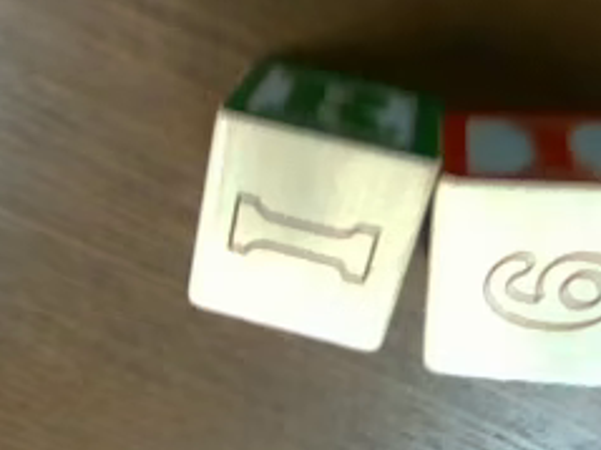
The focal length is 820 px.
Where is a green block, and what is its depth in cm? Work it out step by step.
Location: (348, 106)
Opposite edges: (245, 82), (438, 129)
Size in pixels = sqrt((438 - 245)**2 + (129 - 82)**2) = 199 px
Actual size ~ 2.9 cm
Distance = focal length * actual size / size in pixels = 820 * 2.9 / 199 = 11.9 cm
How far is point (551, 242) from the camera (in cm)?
10.4
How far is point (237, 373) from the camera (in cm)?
16.5
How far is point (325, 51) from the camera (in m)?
0.13
